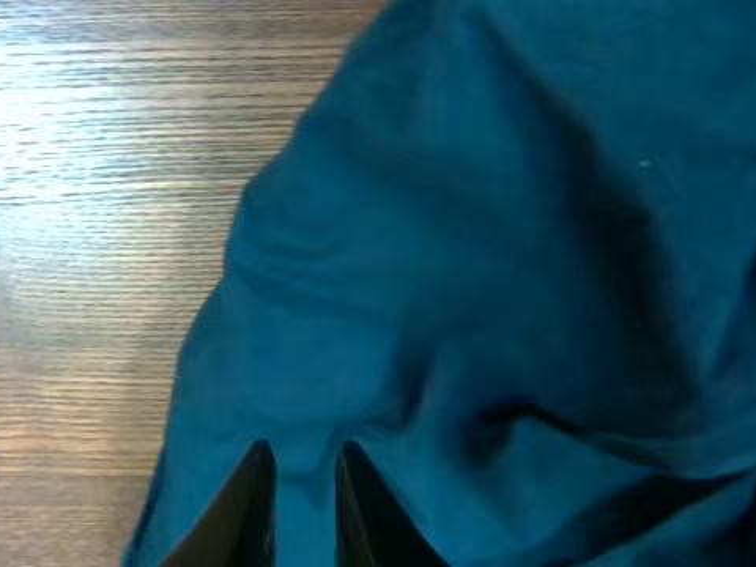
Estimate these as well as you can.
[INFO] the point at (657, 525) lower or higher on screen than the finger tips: lower
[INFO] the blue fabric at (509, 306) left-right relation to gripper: right
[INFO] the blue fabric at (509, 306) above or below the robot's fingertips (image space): above
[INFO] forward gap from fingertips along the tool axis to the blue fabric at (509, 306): 8.6 centimeters
